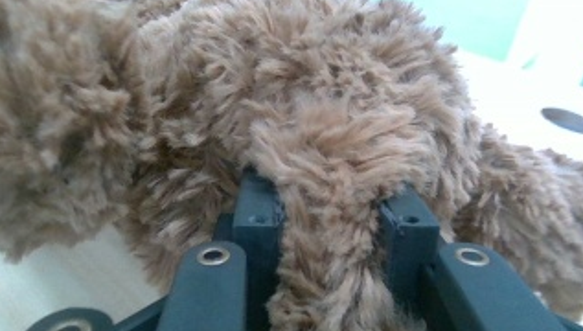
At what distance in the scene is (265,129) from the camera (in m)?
0.09

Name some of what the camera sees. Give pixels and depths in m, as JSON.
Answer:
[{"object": "bear", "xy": [309, 59], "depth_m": 0.095}]

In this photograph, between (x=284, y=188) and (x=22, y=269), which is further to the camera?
(x=22, y=269)

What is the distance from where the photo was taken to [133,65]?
3.69 inches

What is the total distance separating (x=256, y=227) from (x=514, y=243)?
0.06 metres

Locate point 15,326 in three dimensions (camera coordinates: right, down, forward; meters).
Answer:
(-0.114, 0.067, 0.162)

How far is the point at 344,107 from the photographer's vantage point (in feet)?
0.30

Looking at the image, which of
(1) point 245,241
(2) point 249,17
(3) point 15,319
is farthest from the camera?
(3) point 15,319

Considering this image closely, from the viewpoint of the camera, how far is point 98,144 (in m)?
0.09

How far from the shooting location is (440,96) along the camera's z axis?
3.78 inches

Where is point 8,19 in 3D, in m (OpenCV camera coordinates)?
(-0.059, -0.031, 0.082)

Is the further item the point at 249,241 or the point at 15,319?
the point at 15,319

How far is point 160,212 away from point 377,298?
0.06 m

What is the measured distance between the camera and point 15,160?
84 millimetres

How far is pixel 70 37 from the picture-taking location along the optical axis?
0.09m

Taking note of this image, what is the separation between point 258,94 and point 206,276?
4.7cm

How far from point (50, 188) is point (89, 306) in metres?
0.10

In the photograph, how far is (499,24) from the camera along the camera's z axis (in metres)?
1.58
